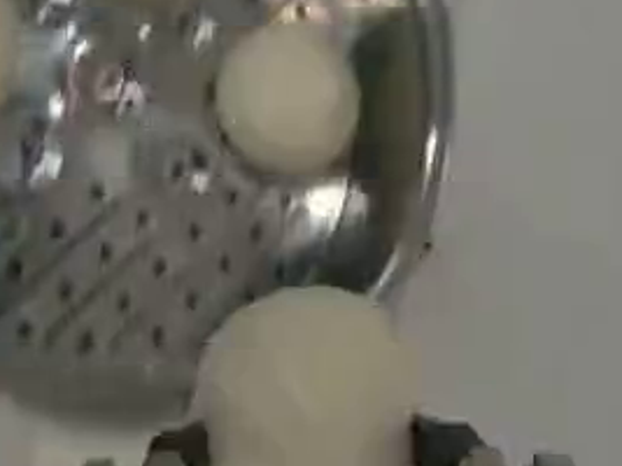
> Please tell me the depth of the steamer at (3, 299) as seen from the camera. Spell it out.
Twelve inches.
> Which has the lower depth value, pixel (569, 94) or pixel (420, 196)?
Pixel (420, 196).
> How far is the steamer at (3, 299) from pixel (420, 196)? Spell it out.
Seven inches.
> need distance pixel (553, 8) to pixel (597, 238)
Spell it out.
Eight inches.
